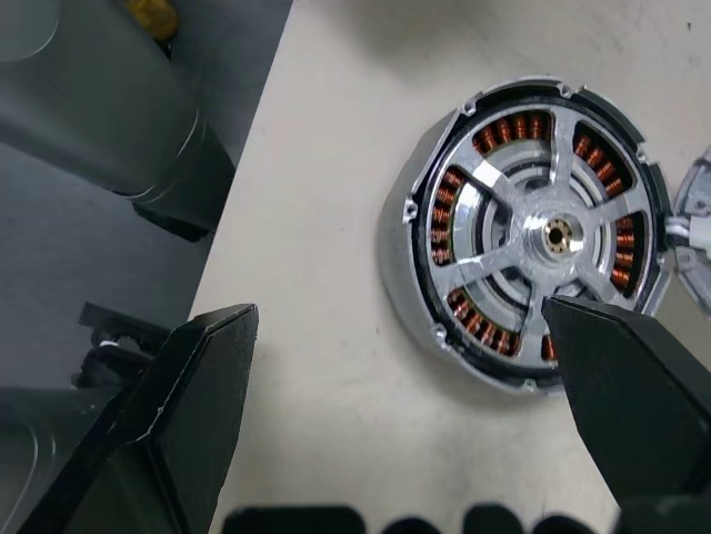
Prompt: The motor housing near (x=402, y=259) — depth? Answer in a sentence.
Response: In camera coordinates, the motor housing near (x=402, y=259) has a depth of 5.1 inches.

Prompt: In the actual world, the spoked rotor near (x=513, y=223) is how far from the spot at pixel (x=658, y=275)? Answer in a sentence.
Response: The actual distance between the spoked rotor near (x=513, y=223) and the spot at pixel (x=658, y=275) is close to 2.2 inches.

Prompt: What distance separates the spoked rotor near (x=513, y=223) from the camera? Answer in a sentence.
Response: The estimated depth of the spoked rotor near (x=513, y=223) from the camera is 5.1 inches.

